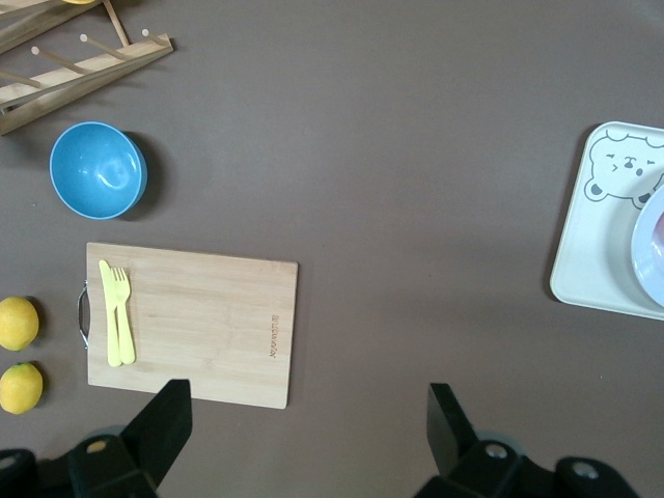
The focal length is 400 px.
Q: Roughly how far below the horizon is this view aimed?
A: 82 deg
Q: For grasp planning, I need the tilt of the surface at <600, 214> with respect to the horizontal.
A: 0 deg
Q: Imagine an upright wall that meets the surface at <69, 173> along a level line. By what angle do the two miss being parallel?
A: 41 deg
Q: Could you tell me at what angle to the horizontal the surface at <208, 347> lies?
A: 1 deg
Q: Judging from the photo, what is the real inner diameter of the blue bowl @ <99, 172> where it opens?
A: 0.12 meters
